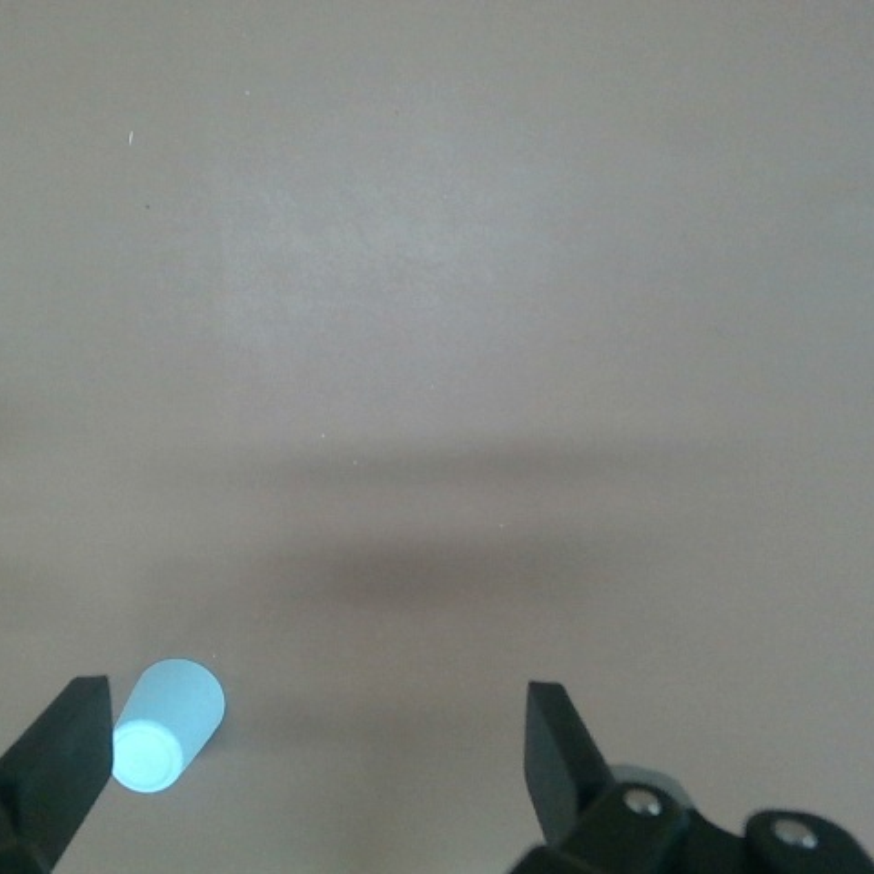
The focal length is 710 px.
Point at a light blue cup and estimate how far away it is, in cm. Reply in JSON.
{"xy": [175, 709], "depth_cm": 52.2}
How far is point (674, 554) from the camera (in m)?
0.55
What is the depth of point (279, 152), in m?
0.52
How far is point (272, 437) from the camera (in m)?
0.55
